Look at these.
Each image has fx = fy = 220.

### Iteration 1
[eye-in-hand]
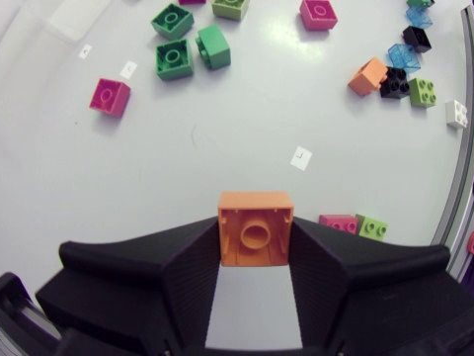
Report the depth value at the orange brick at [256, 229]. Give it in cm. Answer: about 10.0 centimetres
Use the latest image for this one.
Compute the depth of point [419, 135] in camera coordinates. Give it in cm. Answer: about 19.6 centimetres

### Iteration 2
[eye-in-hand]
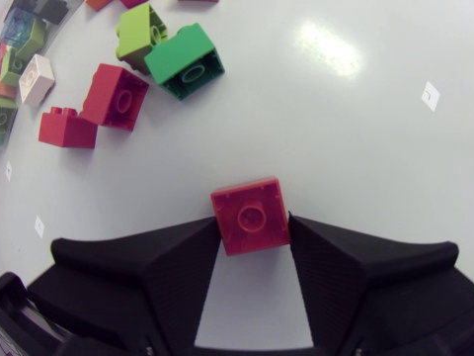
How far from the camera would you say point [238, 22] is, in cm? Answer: about 11.4 centimetres

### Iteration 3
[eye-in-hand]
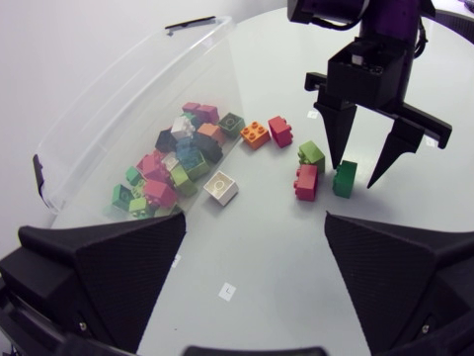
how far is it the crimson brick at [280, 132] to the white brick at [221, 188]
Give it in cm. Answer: about 10.7 centimetres
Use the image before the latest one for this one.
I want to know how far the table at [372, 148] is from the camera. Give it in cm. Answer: about 11.3 centimetres

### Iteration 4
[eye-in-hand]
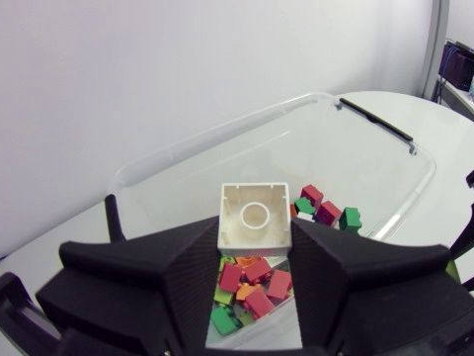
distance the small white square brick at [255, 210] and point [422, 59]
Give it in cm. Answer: about 167.2 centimetres
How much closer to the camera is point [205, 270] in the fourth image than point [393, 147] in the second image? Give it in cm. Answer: 3.9 centimetres
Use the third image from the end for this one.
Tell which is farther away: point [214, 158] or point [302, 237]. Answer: point [214, 158]
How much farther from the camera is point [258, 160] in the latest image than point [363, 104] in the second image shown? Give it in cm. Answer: 16.6 centimetres
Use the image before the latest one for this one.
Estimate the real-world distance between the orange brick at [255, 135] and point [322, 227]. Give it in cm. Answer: about 15.8 centimetres
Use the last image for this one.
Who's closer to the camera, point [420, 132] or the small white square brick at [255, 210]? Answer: the small white square brick at [255, 210]
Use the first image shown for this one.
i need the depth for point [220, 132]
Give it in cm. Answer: about 19.8 centimetres
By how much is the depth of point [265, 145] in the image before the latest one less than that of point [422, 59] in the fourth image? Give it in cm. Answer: 61.5 centimetres
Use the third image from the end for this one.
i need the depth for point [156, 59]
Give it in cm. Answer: about 9.0 centimetres
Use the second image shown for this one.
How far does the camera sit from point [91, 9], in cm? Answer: about 12.3 centimetres
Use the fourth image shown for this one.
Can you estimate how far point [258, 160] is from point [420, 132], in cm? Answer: about 52.7 centimetres
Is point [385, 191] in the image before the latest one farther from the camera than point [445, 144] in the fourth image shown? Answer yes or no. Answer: no
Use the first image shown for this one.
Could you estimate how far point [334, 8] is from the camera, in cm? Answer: about 19.2 centimetres
